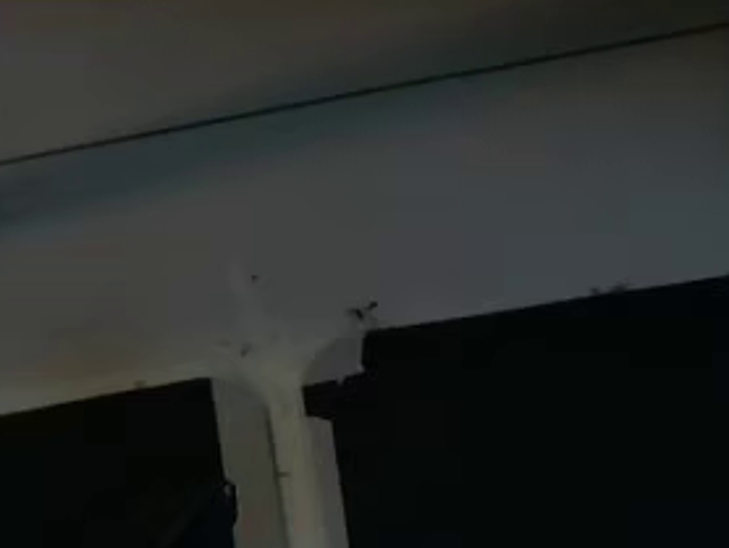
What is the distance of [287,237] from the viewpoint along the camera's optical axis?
567 mm

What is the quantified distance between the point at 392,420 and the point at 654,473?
0.426 ft

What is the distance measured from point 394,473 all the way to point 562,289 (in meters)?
0.124

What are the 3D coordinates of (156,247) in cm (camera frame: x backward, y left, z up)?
(-57.7, 10.8, 1.3)

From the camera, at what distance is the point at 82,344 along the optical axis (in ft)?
1.862

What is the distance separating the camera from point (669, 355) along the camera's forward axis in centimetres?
51.1

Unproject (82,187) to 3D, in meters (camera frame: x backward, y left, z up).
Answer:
(-0.596, 0.150, 0.046)

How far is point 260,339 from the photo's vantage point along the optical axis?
1.807ft

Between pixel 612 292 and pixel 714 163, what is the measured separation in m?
0.088

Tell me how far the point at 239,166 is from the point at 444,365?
0.157 m

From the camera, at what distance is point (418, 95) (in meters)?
0.579

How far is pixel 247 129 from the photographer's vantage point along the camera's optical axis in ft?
1.935

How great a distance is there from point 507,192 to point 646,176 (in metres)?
0.072

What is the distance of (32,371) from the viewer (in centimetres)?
56.8

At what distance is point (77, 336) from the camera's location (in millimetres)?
570

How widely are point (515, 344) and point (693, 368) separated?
0.289ft

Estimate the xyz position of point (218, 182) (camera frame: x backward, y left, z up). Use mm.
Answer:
(-583, 76, 48)

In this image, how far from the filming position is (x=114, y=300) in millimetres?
572
